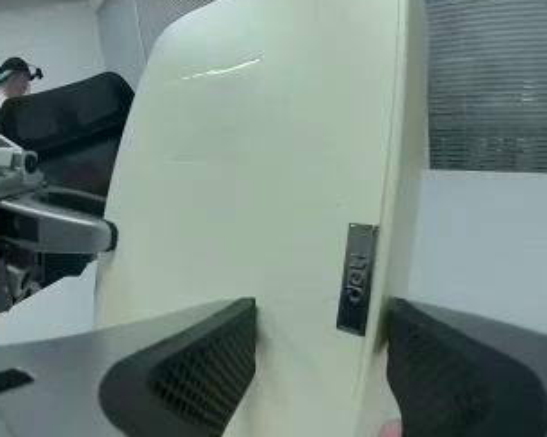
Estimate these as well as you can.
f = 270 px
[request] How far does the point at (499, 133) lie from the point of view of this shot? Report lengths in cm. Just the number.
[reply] 68.1
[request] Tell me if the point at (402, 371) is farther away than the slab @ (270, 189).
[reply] No
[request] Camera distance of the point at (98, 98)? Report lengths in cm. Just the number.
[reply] 52.1
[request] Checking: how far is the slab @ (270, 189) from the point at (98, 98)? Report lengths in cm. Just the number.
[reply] 60.8
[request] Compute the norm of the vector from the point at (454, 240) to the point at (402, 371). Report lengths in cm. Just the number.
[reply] 29.6
